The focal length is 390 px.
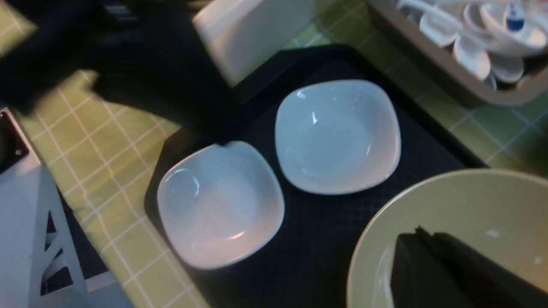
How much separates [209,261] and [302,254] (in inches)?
3.69

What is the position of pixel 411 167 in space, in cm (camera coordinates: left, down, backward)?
(-13.7, 0.7, -41.0)

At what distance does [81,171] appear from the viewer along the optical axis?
1.575 feet

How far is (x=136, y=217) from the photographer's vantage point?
0.446m

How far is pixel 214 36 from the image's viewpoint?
35.9 centimetres

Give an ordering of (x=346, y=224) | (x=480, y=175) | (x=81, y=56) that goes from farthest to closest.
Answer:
(x=346, y=224)
(x=480, y=175)
(x=81, y=56)

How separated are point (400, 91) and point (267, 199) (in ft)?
0.631

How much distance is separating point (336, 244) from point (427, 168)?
0.124 metres

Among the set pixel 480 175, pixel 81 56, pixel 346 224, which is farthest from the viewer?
pixel 346 224

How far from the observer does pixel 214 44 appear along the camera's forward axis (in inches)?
15.34

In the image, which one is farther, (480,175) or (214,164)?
(214,164)

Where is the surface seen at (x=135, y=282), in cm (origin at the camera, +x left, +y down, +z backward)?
(15.8, 13.2, -42.1)

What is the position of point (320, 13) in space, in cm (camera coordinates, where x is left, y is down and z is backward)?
(-4.9, -18.5, -48.7)

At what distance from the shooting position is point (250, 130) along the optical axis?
1.519 feet

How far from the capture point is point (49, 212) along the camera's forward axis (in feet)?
1.767

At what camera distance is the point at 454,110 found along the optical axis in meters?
0.428

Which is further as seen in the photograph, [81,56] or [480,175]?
[480,175]

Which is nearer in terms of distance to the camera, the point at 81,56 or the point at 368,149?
the point at 81,56

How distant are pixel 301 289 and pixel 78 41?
0.295m

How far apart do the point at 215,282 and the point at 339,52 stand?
29.7cm

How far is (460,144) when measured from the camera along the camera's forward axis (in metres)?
0.402

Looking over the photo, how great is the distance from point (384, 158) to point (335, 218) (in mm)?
80

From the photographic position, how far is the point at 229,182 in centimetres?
42.6
